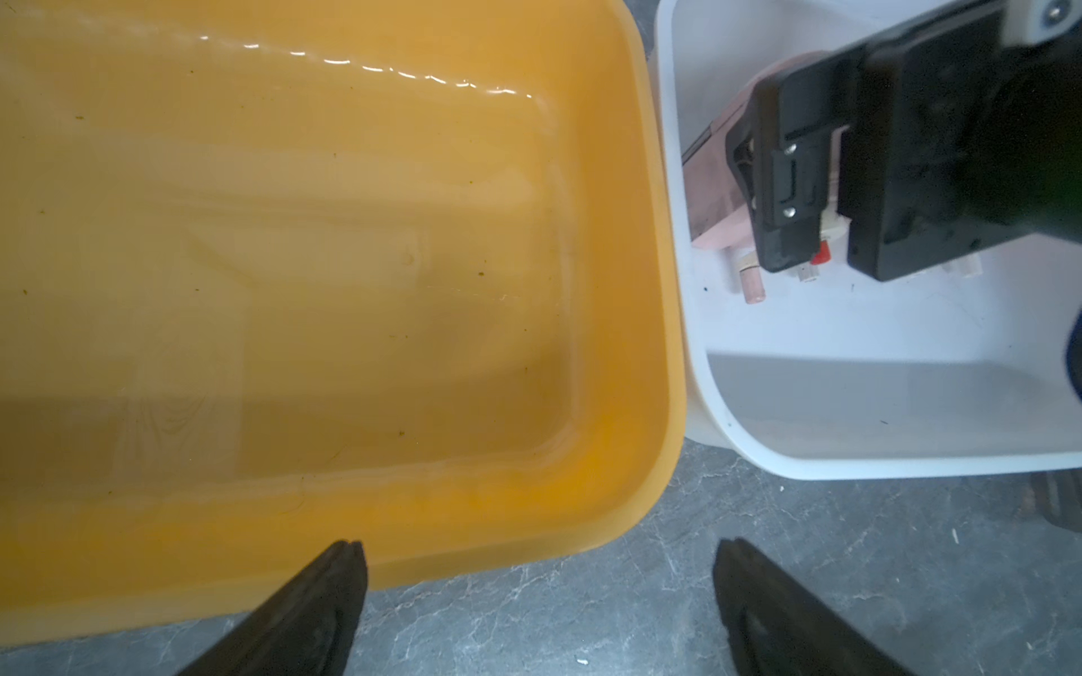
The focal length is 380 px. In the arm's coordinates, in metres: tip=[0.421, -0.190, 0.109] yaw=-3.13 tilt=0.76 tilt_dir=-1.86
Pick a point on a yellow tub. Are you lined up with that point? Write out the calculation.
Yellow tub: at (340, 322)
Going straight down, the gripper lands at: (512, 529)
Error right in the image: about -0.073 m
Error up in the image: about 0.080 m
Image right, in the arm's axes = (cos(yaw), sin(yaw)) = (cos(-3.13), sin(-3.13)) = (-1.000, -0.012)
Image up, in the arm's axes = (-sin(yaw), cos(yaw)) = (0.012, -1.000)
Move = error right * image right + error up * image up = -0.073 * (-1.000, -0.012) + 0.080 * (0.012, -1.000) = (0.074, -0.079) m
Goal = tip + move = (0.421, -0.190) + (0.074, -0.079) = (0.495, -0.269) m
Distance to move = sqrt(0.074^2 + (-0.079)^2) = 0.108 m
Lined up (within 0.02 m)? 0.108 >= 0.02, so no
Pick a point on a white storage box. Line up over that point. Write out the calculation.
White storage box: at (854, 378)
Going straight down, the gripper lands at: (512, 529)
Error right in the image: about 0.254 m
Error up in the image: about 0.065 m
Image right, in the arm's axes = (cos(yaw), sin(yaw)) = (cos(-3.13), sin(-3.13)) = (-1.000, -0.012)
Image up, in the arm's axes = (-sin(yaw), cos(yaw)) = (0.012, -1.000)
Move = error right * image right + error up * image up = 0.254 * (-1.000, -0.012) + 0.065 * (0.012, -1.000) = (-0.253, -0.068) m
Goal = tip + move = (0.421, -0.190) + (-0.253, -0.068) = (0.168, -0.258) m
Distance to move = sqrt((-0.253)^2 + (-0.068)^2) = 0.262 m
Lined up before the move (within 0.02 m)? 0.262 >= 0.02, so no
